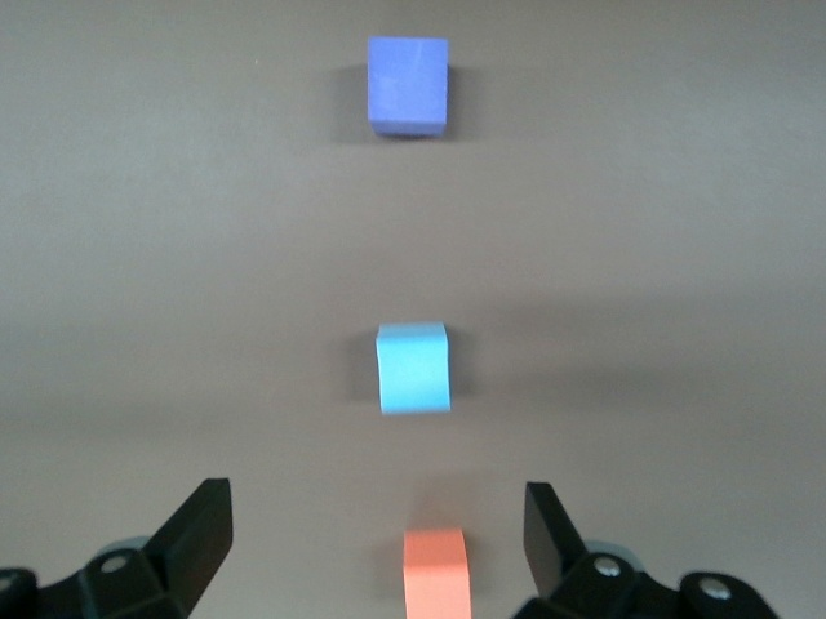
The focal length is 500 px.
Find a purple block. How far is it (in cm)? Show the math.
Position in the image: (409, 84)
Endpoints: (368, 87), (448, 87)
Size in pixels = 448 − 368 = 80 px
Physical size ≈ 6.1 cm
Distance from the camera = focal length × physical size ÷ size in pixels = 500 × 6.1 ÷ 80 = 38.1 cm
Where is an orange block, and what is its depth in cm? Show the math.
Position in the image: (435, 570)
Endpoints: (403, 576), (469, 573)
Size in pixels = √((469 − 403)² + (576 − 573)²) = 66 px
Physical size ≈ 6.1 cm
Distance from the camera = focal length × physical size ÷ size in pixels = 500 × 6.1 ÷ 66 = 46.2 cm
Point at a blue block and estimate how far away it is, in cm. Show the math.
Position in the image: (413, 368)
Endpoints: (377, 370), (451, 366)
Size in pixels = √((451 − 377)² + (370 − 366)²) = 74 px
Physical size ≈ 6.1 cm
Distance from the camera = focal length × physical size ÷ size in pixels = 500 × 6.1 ÷ 74 = 41.2 cm
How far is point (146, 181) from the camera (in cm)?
44.1
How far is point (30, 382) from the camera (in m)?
0.474
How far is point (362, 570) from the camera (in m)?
0.521
